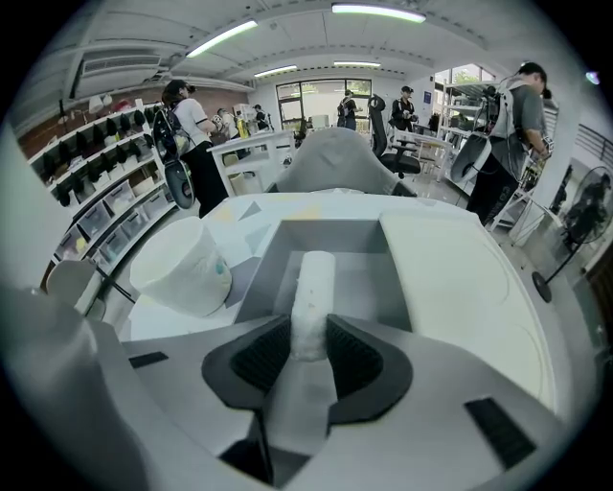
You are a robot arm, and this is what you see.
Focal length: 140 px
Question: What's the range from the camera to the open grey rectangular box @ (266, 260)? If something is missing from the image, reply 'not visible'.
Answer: about 154 mm

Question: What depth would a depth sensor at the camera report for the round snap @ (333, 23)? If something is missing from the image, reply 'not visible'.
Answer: not visible

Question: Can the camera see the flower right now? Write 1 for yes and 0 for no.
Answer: 0

